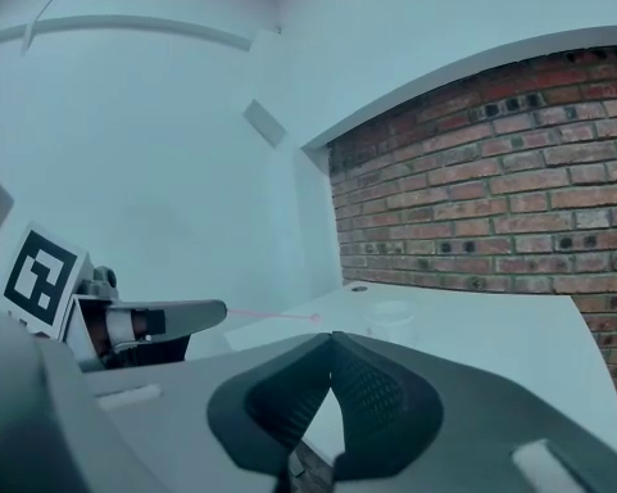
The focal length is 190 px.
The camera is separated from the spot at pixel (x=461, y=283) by 50.6 centimeters.
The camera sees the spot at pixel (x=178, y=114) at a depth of 66.7 centimeters.
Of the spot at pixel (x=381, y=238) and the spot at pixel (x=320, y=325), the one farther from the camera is the spot at pixel (x=381, y=238).
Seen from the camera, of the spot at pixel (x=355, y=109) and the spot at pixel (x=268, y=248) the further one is the spot at pixel (x=268, y=248).
